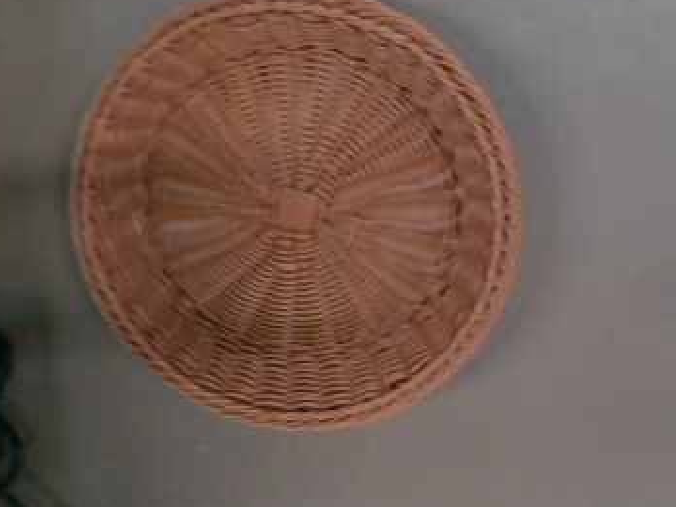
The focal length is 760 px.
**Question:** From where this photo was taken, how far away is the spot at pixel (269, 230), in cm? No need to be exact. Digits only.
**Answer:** 53

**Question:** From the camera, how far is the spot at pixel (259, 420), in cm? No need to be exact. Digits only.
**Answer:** 53

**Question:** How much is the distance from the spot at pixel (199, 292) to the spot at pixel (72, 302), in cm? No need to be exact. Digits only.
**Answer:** 11

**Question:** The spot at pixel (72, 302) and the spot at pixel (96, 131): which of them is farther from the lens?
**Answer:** spot at pixel (72, 302)

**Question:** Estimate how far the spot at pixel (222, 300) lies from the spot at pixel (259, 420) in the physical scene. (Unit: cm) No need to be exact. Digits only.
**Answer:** 9

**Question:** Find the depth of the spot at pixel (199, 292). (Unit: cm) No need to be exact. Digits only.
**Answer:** 55

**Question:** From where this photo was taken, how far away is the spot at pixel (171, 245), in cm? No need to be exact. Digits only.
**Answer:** 54

